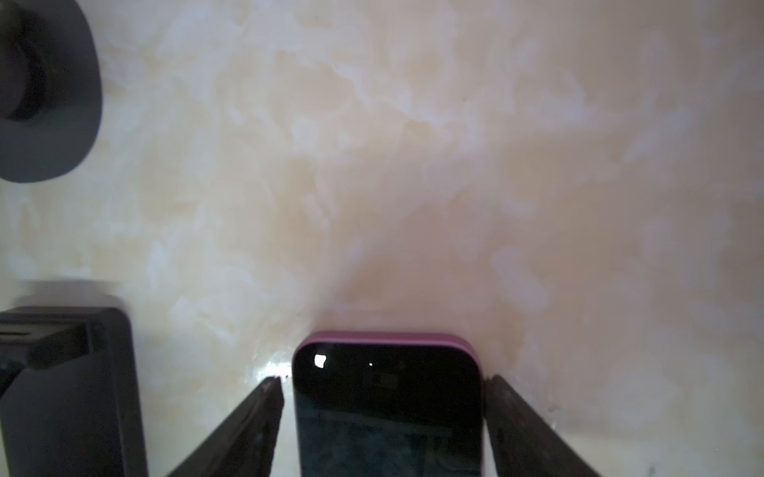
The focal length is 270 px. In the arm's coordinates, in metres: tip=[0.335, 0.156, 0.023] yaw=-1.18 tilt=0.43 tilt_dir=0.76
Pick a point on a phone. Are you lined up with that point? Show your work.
Phone: pixel (386, 408)
Spot straight below the gripper: (378, 386)
Offset right in the image ≈ 0.003 m
Offset up in the image ≈ -0.009 m
Image right, in the arm's axes = (cos(yaw), sin(yaw)) = (cos(-1.18), sin(-1.18)) = (0.381, -0.925)
Image up, in the arm's axes = (-sin(yaw), cos(yaw)) = (0.925, 0.381)
Move = offset right × image right + offset up × image up = 0.003 × (0.381, -0.925) + (-0.009) × (0.925, 0.381) = (-0.007, -0.006) m
Target = tip + move = (0.335, 0.156) + (-0.007, -0.006) = (0.328, 0.150) m
Distance to move = √((-0.007)² + (-0.006)²) = 0.009 m
Lined up (within 0.02 m)? 0.009 < 0.02, so yes
